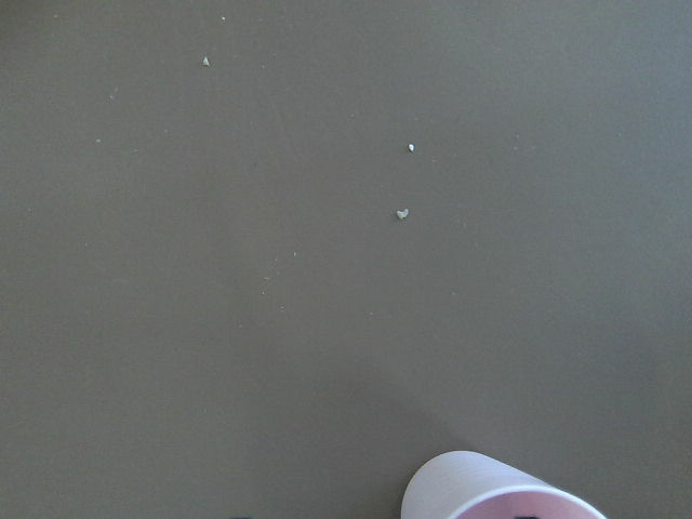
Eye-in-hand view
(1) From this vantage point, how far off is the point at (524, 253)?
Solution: 10.0 in.
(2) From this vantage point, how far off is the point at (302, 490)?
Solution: 9.4 in.
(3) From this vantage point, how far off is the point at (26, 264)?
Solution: 9.7 in.
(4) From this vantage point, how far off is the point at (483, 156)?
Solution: 10.1 in.
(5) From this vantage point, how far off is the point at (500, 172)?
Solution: 10.1 in.
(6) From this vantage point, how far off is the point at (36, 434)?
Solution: 9.4 in.
